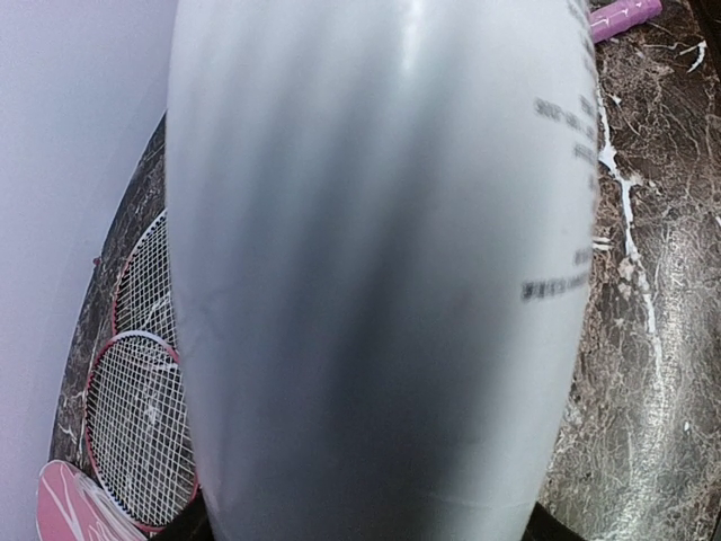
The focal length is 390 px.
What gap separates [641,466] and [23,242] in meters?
0.680

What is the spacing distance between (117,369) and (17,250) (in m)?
0.240

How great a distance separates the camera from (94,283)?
46.5cm

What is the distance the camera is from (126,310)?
1.315ft

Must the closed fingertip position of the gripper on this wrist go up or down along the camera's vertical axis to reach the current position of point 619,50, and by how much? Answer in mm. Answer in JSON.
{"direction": "up", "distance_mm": 244}

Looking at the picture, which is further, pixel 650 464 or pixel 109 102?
pixel 109 102

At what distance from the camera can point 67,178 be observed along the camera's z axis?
44.3 centimetres

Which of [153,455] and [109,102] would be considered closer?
[153,455]

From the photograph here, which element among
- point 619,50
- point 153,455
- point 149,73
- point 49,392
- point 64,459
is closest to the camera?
point 619,50

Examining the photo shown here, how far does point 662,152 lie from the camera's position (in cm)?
20.1

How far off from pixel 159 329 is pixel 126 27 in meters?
0.490

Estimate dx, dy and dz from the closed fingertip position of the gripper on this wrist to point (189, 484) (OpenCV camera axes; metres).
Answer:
(-0.144, 0.133, 0.193)

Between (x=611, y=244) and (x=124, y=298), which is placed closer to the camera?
(x=611, y=244)

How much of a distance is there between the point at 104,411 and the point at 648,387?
0.513 meters

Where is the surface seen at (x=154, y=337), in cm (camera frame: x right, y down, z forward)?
(-19.7, 6.6, 35.2)

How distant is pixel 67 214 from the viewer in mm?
453

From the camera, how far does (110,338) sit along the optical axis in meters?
0.380

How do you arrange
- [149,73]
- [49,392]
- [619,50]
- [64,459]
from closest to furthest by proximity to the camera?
[619,50] → [64,459] → [49,392] → [149,73]

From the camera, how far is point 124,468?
328 millimetres

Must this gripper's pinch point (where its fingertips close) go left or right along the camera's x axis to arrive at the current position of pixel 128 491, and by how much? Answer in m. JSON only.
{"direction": "left", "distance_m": 0.235}

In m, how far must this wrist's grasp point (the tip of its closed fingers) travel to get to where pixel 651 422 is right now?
0.186

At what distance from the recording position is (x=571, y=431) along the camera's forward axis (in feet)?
0.601

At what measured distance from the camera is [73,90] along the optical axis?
421 millimetres

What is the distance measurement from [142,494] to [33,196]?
16.24 inches

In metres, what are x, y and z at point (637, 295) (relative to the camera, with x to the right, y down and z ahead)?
(0.173, 0.014, 0.189)

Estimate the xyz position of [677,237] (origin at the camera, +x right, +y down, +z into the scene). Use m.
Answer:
(0.208, -0.022, 0.184)

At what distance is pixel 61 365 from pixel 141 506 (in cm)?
29.6
